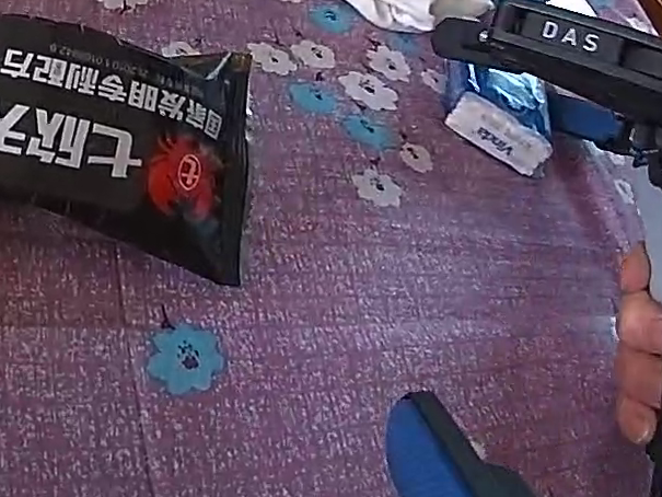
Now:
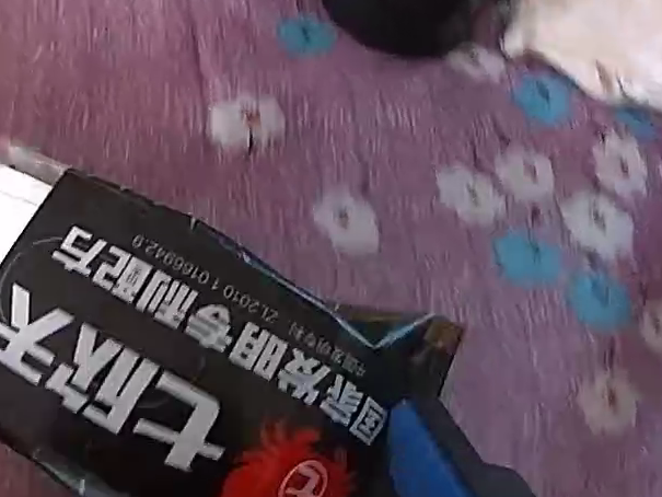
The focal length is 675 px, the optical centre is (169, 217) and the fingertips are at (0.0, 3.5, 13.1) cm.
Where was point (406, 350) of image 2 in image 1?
[222, 77]
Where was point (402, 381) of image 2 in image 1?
[224, 97]
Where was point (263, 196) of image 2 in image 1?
[131, 35]
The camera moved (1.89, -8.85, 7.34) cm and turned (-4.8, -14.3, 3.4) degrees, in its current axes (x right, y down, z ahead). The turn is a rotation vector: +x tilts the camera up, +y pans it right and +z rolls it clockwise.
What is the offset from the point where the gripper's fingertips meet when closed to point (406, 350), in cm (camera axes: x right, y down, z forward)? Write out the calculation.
In image 1: (222, 77)
Lens distortion: noticeable, but triangulation still works here
With the camera's turn undone = (222, 77) rotated by (4.8, 14.3, -3.4) degrees = (391, -1)
Disparity in y = -1 − 350 = -351 px
Pixels from centre = -1 − 217 = -218 px
Depth = (focal length × move down − pixels from centre × move ahead) ÷ disparity = (675 × (-8.85) − (-218) × 7.34) ÷ (-351) = (-5973.75 − (-1600.12)) ÷ (-351) = -4373.63 ÷ (-351) = 12.5 cm
Right of the camera ≈ 4.7 cm
Down from the camera ≈ 2.6 cm
From the fingertips = (right, down, depth) − fingertips = (4.7, 2.6, 12.5) − (0.0, 3.5, 13.1) = (4.7, -0.9, -0.6) cm
Would closing now pinch that exact spot? maybe
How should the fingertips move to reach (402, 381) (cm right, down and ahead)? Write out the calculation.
In image 1: (224, 97)
Lens distortion: noticeable, but triangulation still works here
With the camera's turn undone = (224, 97) rotated by (4.8, 14.3, -3.4) degrees = (394, 21)
Disparity in y = 21 − 381 = -360 px
Pixels from centre = 21 − 217 = -196 px
Depth = (focal length × move down − pixels from centre × move ahead) ÷ disparity = (675 × (-8.85) − (-196) × 7.34) ÷ (-360) = (-5973.75 − (-1438.64)) ÷ (-360) = -4535.11 ÷ (-360) = 12.6 cm
Right of the camera ≈ 4.6 cm
Down from the camera ≈ 3.3 cm
From the fingertips = (right, down, depth) − fingertips = (4.6, 3.3, 12.6) − (0.0, 3.5, 13.1) = (4.6, -0.2, -0.5) cm
Would closing now pinch that exact spot? maybe
